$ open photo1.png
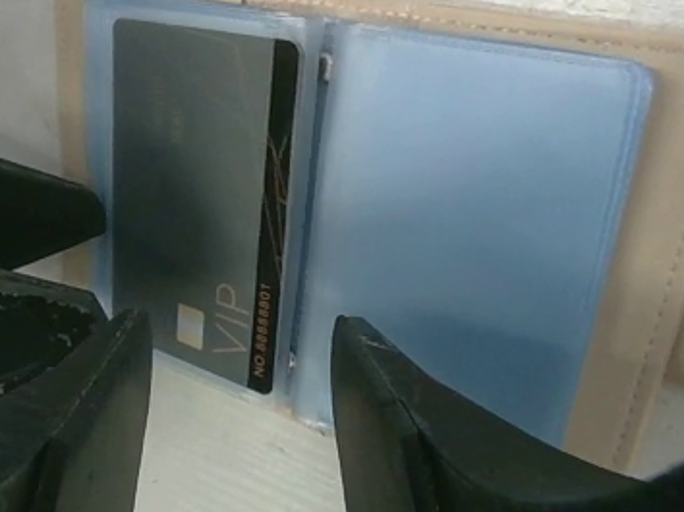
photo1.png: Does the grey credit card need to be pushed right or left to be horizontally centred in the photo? right
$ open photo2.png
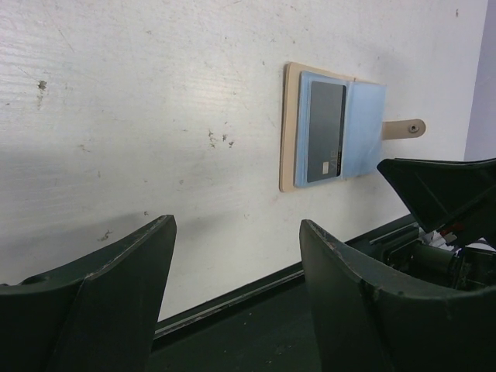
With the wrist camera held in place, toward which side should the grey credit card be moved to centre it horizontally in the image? left
